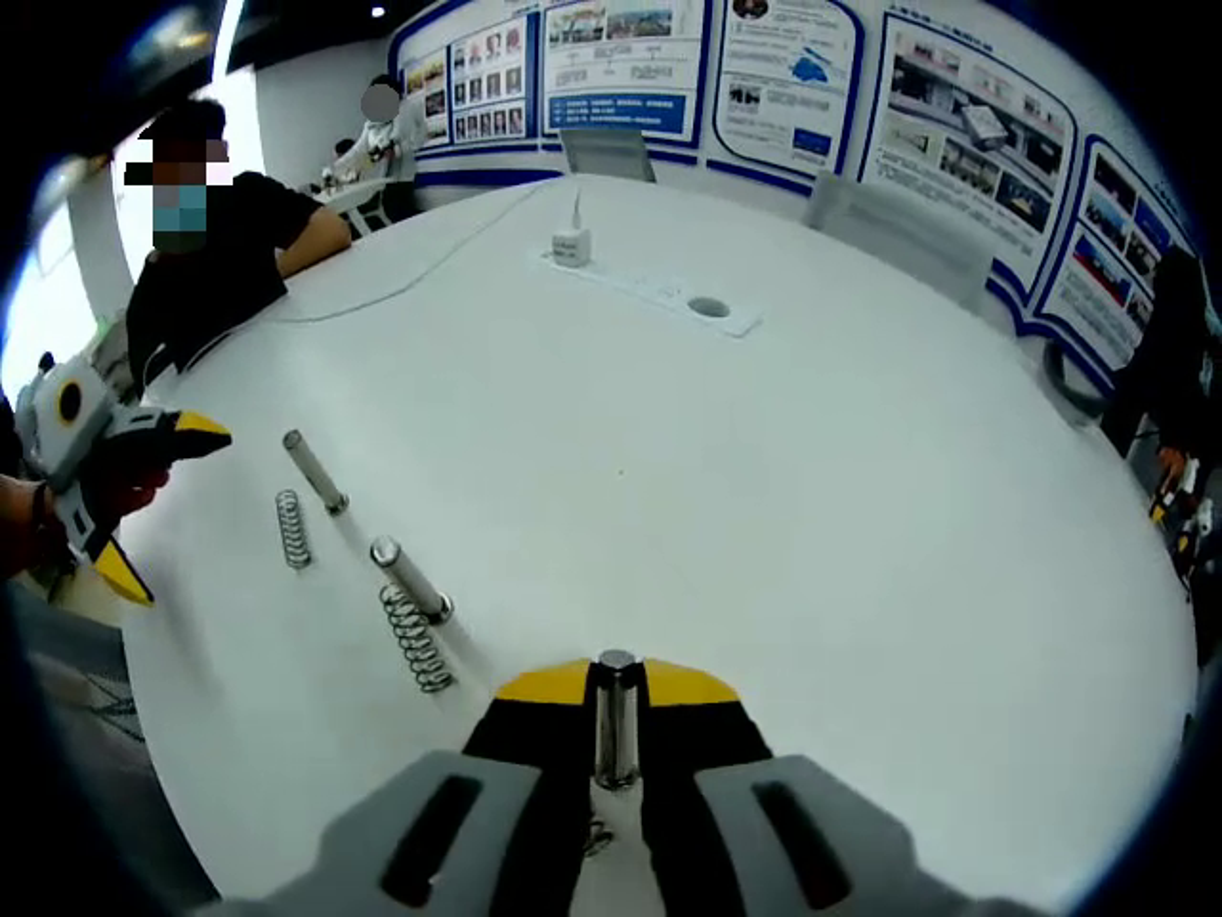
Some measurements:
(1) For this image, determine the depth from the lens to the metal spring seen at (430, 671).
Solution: 144 mm
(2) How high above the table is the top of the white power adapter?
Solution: 43 mm
